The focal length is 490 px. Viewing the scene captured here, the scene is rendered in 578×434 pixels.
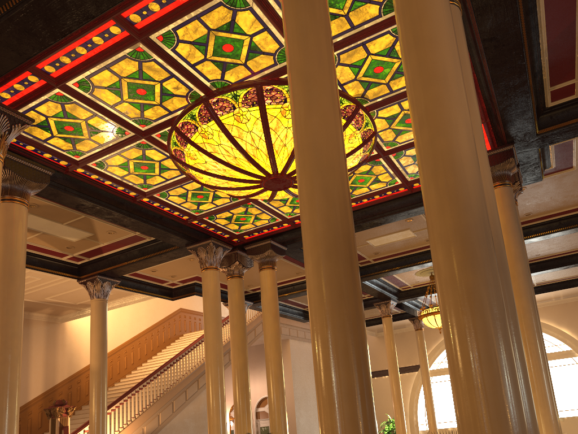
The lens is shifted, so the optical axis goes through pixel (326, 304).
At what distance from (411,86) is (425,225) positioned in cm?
824

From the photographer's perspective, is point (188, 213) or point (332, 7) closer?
point (332, 7)

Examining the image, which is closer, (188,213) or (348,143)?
(348,143)

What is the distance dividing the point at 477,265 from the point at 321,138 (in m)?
1.35

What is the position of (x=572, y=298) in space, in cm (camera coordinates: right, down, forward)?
(1109, -27, 2228)

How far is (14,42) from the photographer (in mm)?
4506

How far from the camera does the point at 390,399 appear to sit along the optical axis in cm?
2528

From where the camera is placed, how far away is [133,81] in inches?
219

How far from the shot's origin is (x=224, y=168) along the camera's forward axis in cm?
675

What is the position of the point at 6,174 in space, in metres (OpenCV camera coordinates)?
(-4.05, -1.63, 6.16)

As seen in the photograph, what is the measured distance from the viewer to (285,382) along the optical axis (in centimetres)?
2093

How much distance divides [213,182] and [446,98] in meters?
5.03

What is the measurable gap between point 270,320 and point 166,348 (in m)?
11.3

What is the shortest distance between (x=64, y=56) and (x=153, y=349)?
1520 cm

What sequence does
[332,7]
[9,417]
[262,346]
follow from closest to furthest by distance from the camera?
[332,7]
[9,417]
[262,346]

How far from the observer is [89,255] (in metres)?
10.6

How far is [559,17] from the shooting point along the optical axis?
5354 mm

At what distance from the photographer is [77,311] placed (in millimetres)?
15363

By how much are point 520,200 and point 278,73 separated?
21.5 feet

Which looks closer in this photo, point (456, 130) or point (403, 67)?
point (456, 130)

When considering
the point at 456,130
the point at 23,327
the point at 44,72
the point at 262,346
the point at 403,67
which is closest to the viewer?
the point at 456,130

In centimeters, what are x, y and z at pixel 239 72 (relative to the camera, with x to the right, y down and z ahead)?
(-105, -265, 561)

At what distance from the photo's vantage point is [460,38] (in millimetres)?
3845
